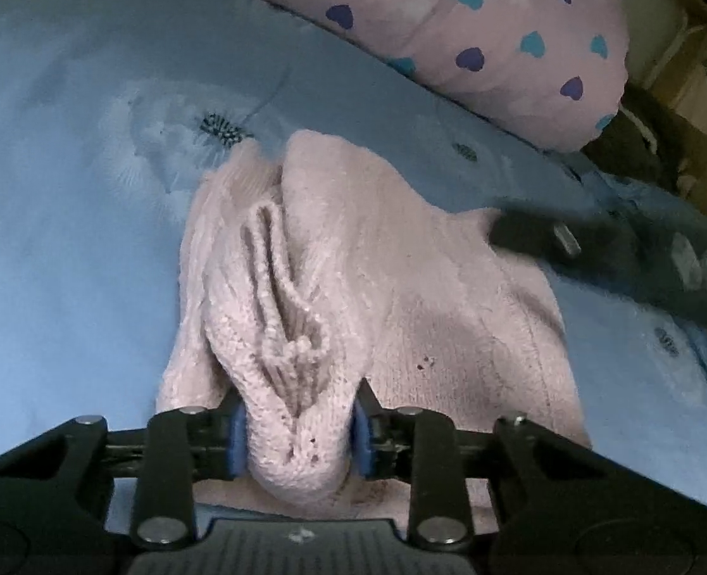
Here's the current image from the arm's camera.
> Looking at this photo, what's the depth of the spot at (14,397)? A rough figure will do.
144 mm
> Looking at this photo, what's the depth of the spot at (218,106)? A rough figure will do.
350 mm
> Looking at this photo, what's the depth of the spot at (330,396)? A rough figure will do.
137 mm
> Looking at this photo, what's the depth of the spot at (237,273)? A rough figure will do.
160 mm
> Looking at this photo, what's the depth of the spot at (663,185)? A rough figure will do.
1043 mm
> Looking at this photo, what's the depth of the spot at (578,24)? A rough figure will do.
603 mm
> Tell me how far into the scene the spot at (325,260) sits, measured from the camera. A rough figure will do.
170 mm
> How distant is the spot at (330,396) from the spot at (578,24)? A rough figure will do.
741 mm
